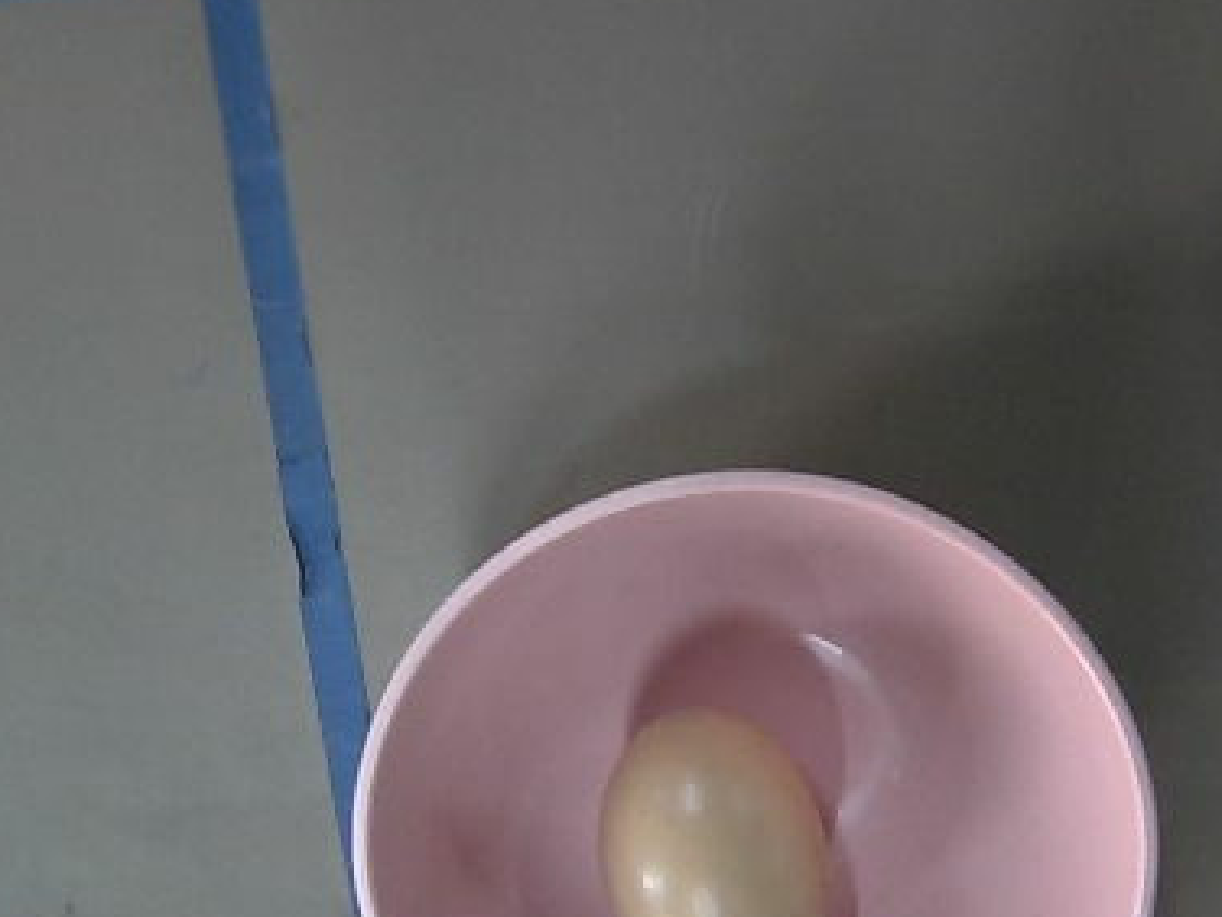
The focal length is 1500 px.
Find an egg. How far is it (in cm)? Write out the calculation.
Position in the image: (713, 834)
Edge pixels: (602, 858), (827, 858)
Size in the image = 827 - 602 = 225 px
True size ≈ 4.2 cm
Depth = focal length * true size / size in the image = 1500 * 4.2 / 225 = 28.0 cm
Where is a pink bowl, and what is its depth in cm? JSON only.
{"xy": [960, 733], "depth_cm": 29.1}
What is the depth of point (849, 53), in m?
0.269
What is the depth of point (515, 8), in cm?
26.8
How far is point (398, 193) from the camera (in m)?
0.276
